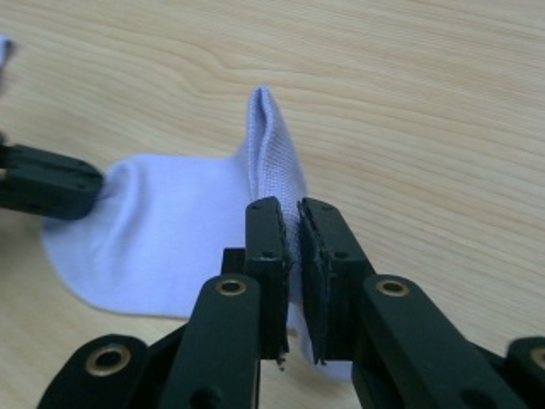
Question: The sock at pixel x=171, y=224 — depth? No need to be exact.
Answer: 7 in.

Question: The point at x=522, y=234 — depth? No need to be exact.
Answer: 6 in.

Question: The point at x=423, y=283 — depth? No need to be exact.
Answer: 6 in.

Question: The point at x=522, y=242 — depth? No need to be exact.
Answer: 6 in.

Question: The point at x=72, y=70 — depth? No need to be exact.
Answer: 10 in.

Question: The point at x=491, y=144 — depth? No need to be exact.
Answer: 7 in.

